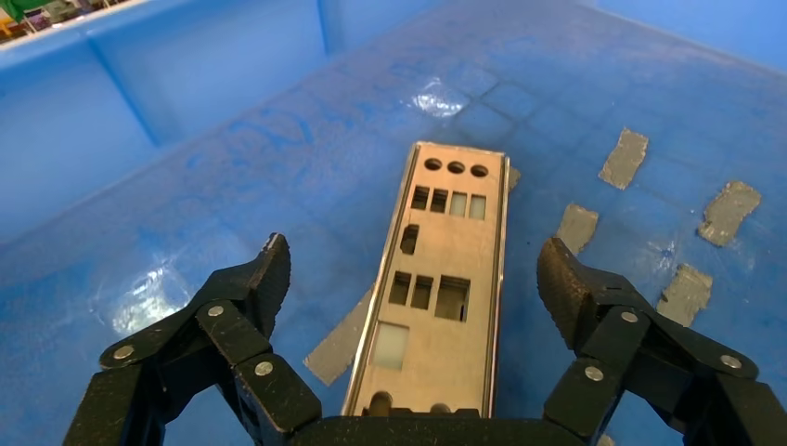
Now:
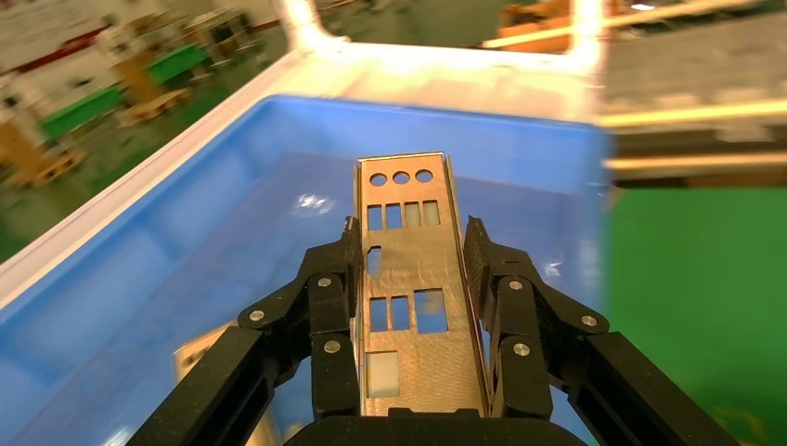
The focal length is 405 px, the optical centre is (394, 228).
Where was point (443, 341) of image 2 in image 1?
moved
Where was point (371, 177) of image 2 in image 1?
moved
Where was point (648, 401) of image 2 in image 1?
on the gripper
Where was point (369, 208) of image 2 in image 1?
moved
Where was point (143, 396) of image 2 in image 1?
[221, 206]
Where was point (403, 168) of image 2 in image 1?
moved
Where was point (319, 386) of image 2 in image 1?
on the gripper
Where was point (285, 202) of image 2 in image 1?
[449, 32]
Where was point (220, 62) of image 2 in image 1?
out of view
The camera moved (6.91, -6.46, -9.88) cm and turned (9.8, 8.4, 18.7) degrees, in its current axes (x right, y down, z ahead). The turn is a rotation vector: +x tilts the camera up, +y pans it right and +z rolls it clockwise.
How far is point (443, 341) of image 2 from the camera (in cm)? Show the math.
In image 1: it moved, so can't triangulate
Estimated depth ≈ 13.6 cm
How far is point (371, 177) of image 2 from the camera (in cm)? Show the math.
In image 1: it moved, so can't triangulate
Estimated depth ≈ 18.5 cm
